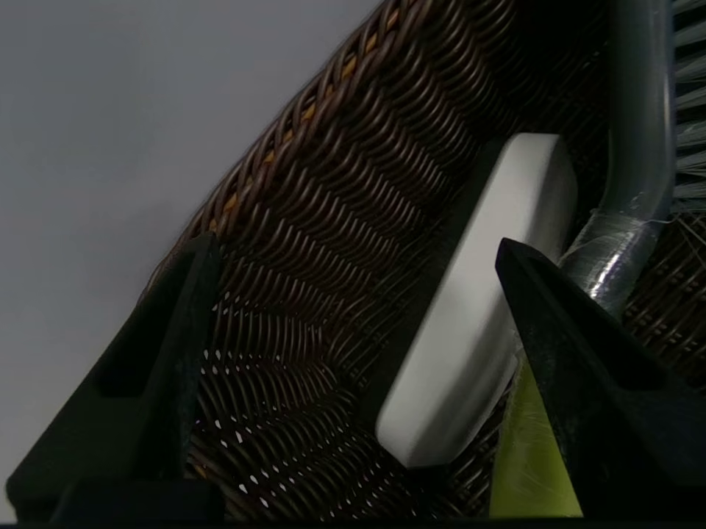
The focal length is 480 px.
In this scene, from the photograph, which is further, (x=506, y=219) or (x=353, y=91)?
(x=506, y=219)

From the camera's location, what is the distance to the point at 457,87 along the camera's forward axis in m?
0.19

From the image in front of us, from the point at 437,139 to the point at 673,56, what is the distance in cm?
9.3

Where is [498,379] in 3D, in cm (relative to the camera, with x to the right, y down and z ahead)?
(6.0, 4.8, 20.0)

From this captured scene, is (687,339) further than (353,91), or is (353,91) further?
(687,339)

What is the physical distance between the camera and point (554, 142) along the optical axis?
7.80 inches

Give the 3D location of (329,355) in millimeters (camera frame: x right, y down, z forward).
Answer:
(-12, 45, 237)

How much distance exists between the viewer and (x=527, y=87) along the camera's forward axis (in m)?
0.22

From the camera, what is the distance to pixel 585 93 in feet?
0.73

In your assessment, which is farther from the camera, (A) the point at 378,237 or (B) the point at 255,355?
(A) the point at 378,237

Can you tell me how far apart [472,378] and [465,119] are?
109 mm

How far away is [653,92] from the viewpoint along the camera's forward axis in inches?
4.74

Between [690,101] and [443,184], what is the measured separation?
11.3 cm

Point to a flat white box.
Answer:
(479, 309)

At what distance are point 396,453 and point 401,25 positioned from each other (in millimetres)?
164

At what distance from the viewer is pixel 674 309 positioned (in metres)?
0.20

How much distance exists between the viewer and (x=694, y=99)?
0.392 feet

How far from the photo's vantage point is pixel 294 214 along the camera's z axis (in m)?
0.17
